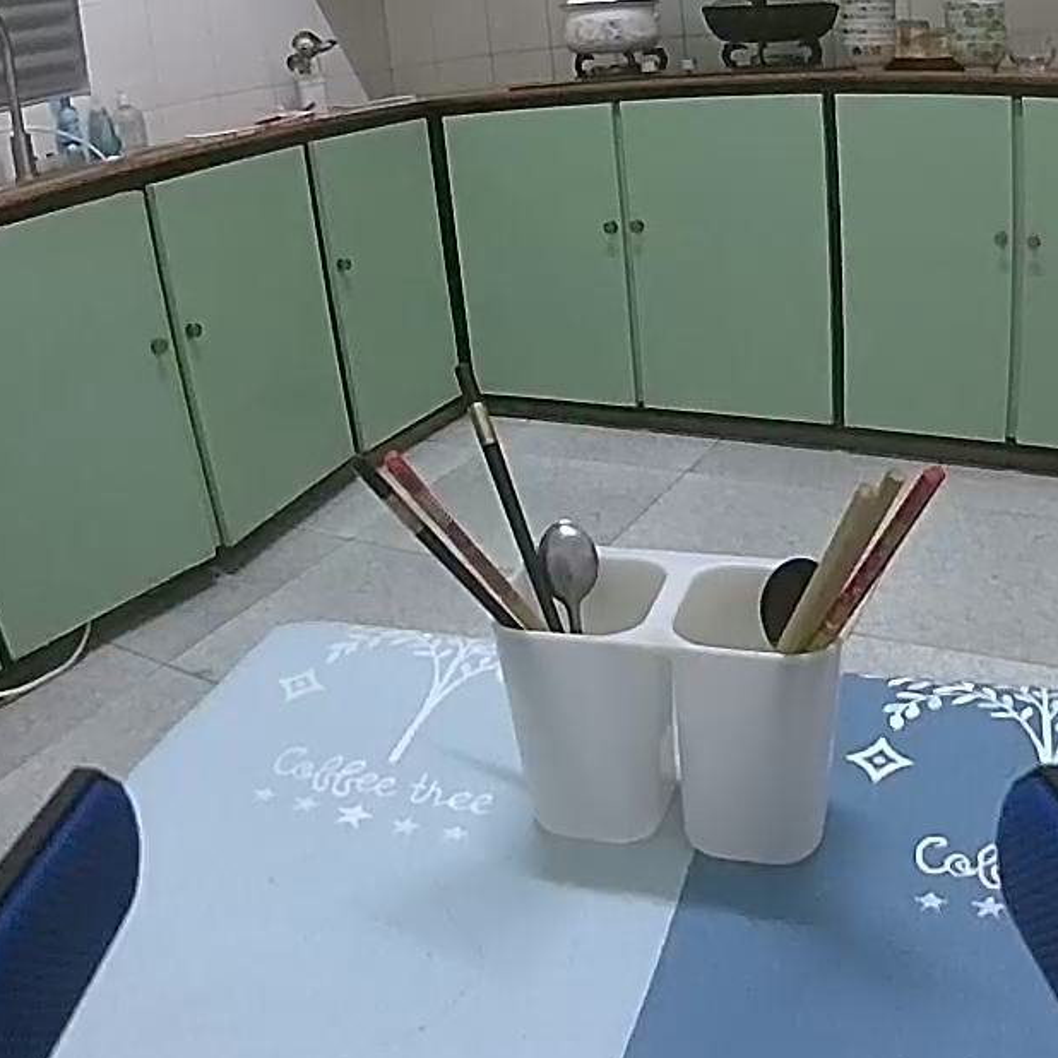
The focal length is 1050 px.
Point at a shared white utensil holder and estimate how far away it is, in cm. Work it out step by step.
Location: (675, 687)
Endpoints: (508, 690), (834, 717)
Apparent size = √((834 − 508)² + (717 − 690)²) = 327 px
Actual size ≈ 14.0 cm
Depth = focal length × actual size / apparent size = 1050 × 14.0 / 327 = 45.0 cm
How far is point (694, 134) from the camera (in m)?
2.035
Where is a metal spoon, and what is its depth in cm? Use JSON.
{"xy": [562, 548], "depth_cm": 48.7}
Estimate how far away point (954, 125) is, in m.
1.768
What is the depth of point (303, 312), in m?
2.034
